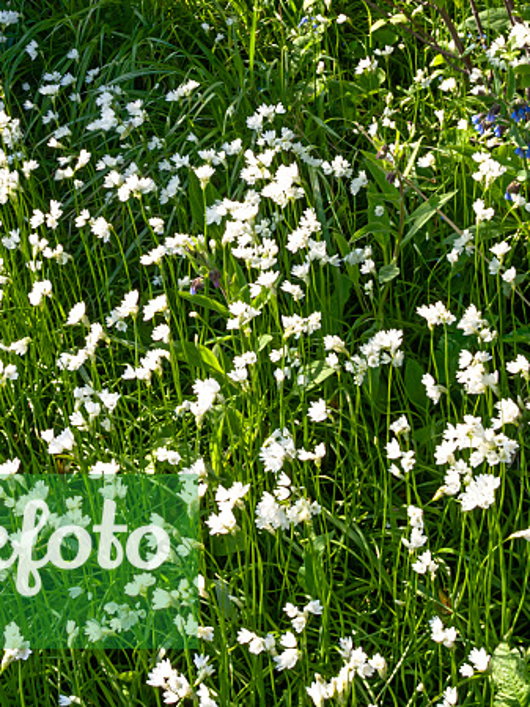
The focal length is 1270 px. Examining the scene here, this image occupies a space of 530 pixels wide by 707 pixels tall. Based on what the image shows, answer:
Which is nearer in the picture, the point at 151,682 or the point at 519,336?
the point at 151,682

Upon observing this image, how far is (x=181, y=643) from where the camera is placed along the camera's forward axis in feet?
7.82

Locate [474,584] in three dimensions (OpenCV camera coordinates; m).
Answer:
(0.38, 0.42, 2.43)

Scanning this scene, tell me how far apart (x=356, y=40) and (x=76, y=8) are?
0.98m

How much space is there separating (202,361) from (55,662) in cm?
75

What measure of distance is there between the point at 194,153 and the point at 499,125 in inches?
36.3

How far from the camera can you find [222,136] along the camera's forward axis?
3672mm

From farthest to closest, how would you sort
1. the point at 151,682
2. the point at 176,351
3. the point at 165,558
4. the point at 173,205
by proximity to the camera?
the point at 173,205 > the point at 176,351 > the point at 165,558 > the point at 151,682

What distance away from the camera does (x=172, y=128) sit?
368 centimetres

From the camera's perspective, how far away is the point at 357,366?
8.68 feet

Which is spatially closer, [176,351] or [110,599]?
[110,599]

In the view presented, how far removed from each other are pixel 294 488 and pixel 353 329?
0.64 m

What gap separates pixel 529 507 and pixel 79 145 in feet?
6.22

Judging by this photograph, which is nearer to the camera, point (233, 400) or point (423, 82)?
point (233, 400)

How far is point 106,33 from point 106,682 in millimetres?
2433

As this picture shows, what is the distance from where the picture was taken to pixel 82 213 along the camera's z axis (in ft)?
10.8

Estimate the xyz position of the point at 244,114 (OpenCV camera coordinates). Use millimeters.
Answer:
(-59, -707, 3729)

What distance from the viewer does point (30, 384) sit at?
2939mm

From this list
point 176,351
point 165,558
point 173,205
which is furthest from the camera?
point 173,205

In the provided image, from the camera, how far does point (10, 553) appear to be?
8.33 feet

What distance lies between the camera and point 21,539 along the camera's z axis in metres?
2.50

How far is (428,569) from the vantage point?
7.62 feet

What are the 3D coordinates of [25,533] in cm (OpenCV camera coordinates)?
(-47, 35, 251)
